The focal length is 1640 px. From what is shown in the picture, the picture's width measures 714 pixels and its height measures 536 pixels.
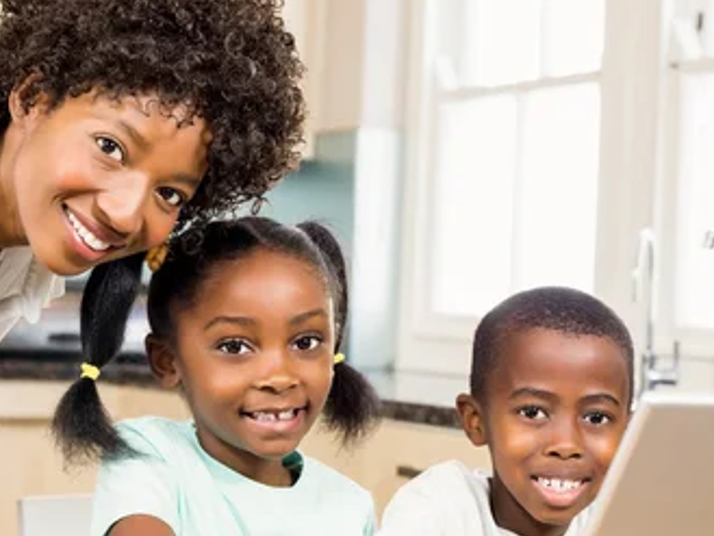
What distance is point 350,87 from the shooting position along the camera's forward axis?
12.6 feet

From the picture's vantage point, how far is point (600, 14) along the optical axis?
3377 millimetres

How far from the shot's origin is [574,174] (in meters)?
3.43

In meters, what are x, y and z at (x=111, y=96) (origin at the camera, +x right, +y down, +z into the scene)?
(-0.20, -0.14, 1.35)

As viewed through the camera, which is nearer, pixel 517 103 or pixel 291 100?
pixel 291 100

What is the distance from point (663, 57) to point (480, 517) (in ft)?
6.16

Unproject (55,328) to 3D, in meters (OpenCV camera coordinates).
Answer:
(-0.66, 0.13, 3.59)

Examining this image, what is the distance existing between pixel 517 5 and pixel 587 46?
0.95 ft

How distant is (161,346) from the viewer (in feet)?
4.92

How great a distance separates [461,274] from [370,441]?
0.88 meters

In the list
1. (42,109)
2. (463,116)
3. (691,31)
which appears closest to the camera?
(42,109)

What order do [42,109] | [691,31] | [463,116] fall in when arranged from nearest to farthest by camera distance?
[42,109], [691,31], [463,116]

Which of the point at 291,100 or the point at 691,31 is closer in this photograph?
the point at 291,100

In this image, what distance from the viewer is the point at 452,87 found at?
12.4 feet

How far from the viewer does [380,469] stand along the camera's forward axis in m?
2.93

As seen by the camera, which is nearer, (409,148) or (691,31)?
(691,31)

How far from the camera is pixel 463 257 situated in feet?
12.4

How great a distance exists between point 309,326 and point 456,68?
2442 mm

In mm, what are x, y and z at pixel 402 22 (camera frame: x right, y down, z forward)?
(107, -576, 3879)

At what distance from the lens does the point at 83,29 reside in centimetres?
140

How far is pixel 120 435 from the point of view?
1.39 m

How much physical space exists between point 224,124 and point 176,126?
6cm

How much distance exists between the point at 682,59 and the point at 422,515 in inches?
75.7
